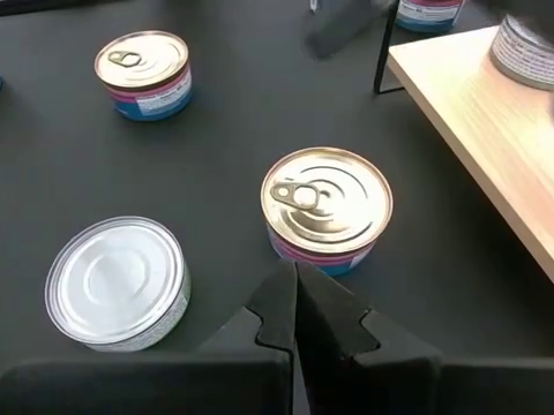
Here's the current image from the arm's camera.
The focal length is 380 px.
> Width of the short round tin at (x=142, y=68) please.
The short round tin at (x=142, y=68) is approximately 7.7 cm in width.
> What is the depth value of the short round tin at (x=142, y=68)?
Looking through the camera, the short round tin at (x=142, y=68) is about 33.6 cm away.
